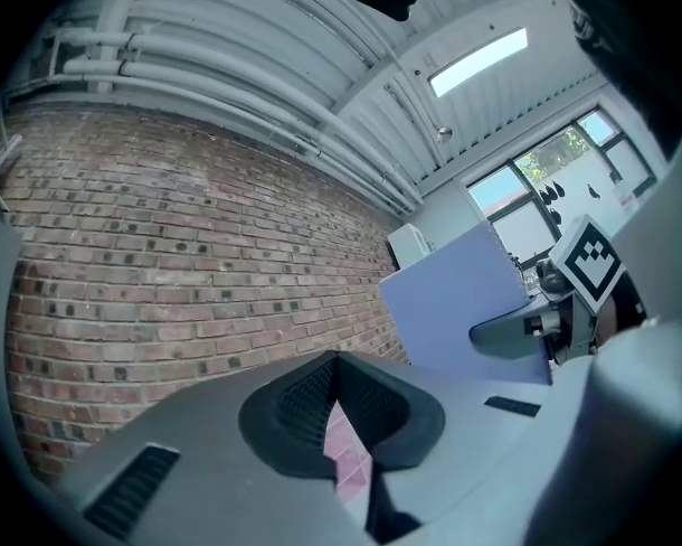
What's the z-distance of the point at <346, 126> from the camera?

Close to 107 centimetres.

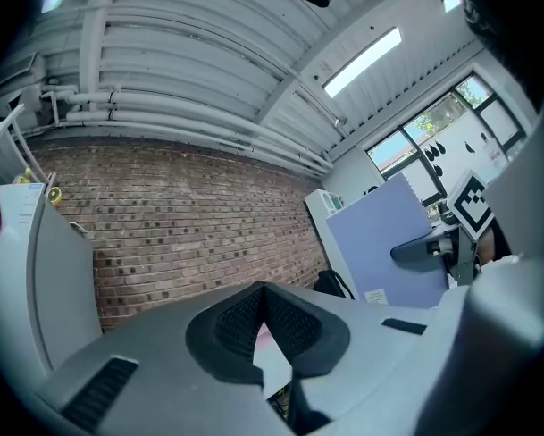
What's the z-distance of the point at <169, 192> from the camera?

Close to 91 centimetres.

